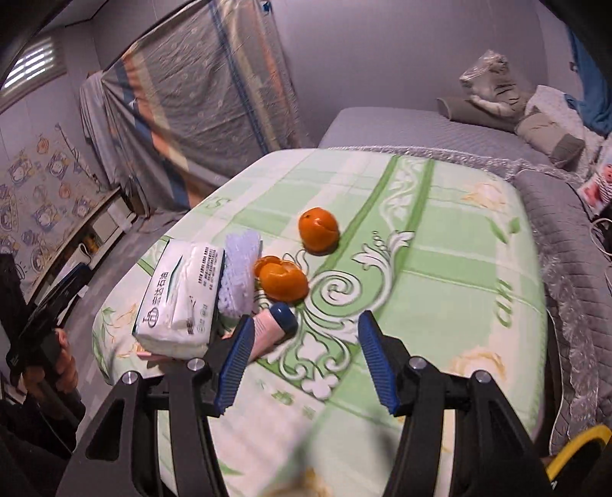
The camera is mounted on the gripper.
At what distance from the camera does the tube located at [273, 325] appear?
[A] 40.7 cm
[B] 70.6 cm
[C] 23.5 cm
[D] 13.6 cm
C
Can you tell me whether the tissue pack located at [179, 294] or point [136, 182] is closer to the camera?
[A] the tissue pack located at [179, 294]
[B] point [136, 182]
A
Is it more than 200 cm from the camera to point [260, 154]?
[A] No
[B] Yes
A
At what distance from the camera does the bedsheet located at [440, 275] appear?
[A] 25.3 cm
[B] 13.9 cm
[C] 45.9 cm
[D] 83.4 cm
A
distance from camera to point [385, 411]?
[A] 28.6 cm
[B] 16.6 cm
B
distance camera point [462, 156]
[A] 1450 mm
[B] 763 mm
B
